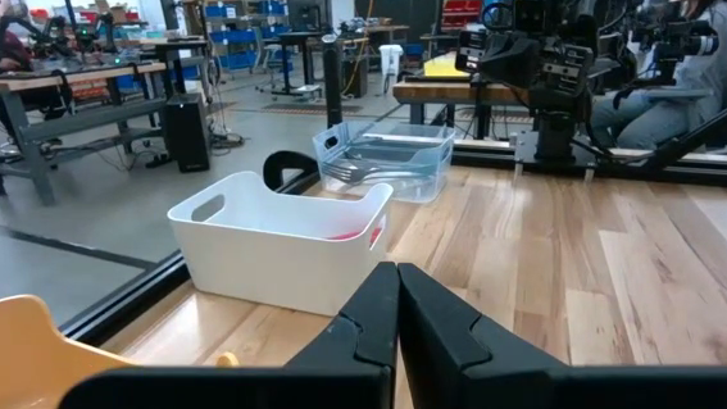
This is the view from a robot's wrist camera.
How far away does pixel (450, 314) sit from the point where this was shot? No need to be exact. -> Maybe 0.07m.
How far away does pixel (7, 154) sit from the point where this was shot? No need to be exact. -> Maybe 3.19m.
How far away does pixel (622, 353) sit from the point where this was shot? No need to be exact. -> Maybe 0.32m.
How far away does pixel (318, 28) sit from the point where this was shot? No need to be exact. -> Maybe 5.53m.
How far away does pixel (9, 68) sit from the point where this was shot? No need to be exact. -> Maybe 2.96m.
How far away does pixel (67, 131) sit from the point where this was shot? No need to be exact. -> Maybe 3.02m.
